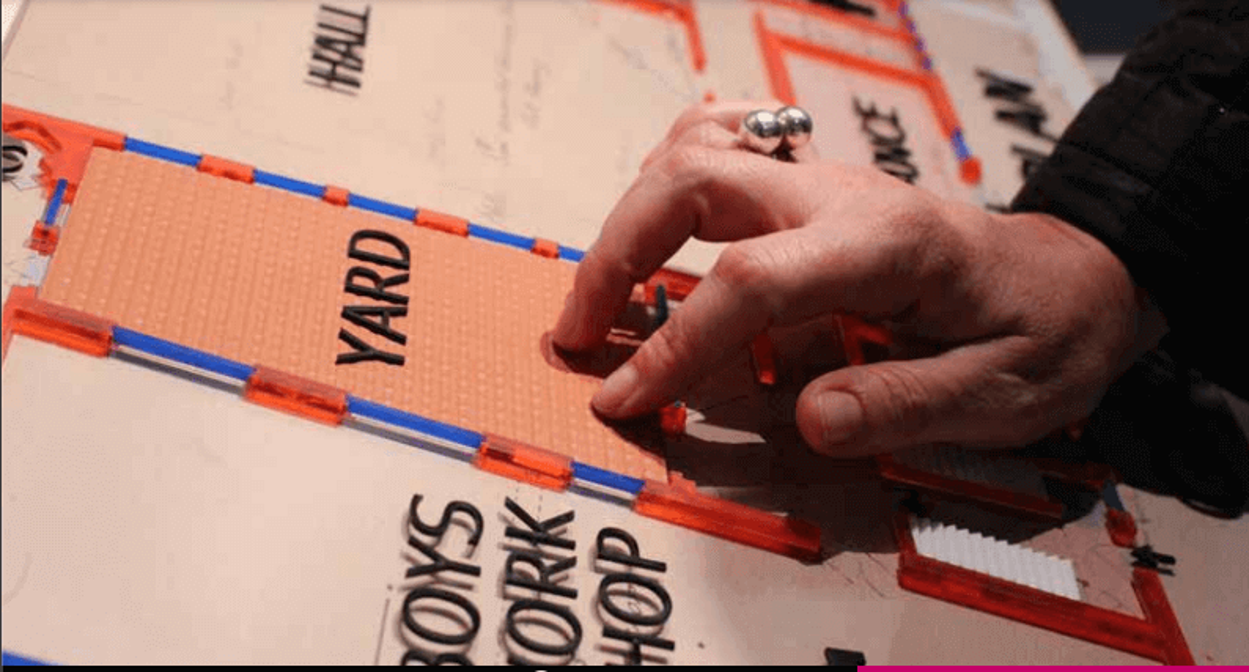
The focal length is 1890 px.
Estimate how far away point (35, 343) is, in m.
0.462
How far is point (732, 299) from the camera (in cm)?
49.5
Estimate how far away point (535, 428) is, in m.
0.505
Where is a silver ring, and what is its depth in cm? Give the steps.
Pixel: (776, 131)
Edge pixels: (738, 136), (814, 125)
Apparent span = sqrt((814 - 738)^2 + (136 - 125)^2) = 77 px
Actual span ≈ 2.2 cm
Distance from the camera = focal length * actual span / apparent span = 1890 * 2.2 / 77 = 54.0 cm
